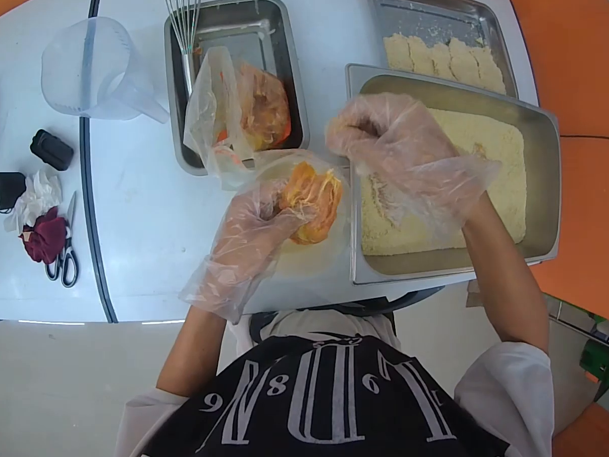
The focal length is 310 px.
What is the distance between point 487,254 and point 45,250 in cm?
70.3

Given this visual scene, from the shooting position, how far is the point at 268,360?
1.236 ft

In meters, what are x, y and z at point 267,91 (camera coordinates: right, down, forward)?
(-0.052, -0.206, 0.433)

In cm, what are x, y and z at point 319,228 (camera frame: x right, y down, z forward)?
(1.6, 0.0, 32.6)

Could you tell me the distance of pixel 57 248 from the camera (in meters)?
0.460

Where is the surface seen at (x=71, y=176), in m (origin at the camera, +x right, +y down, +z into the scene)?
(-0.446, -0.106, 0.468)

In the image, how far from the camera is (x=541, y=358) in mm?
263

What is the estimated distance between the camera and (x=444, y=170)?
0.780 ft

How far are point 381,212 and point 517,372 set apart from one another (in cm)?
36.2

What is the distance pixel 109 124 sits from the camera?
18.74 inches

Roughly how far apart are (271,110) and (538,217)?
0.643 meters

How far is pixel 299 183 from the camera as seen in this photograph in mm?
305

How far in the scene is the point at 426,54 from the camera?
1.778 ft

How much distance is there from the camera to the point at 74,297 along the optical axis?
0.502 m

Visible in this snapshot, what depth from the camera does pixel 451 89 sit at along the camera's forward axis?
459mm

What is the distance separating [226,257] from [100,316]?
0.428 meters

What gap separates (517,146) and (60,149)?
1.007m
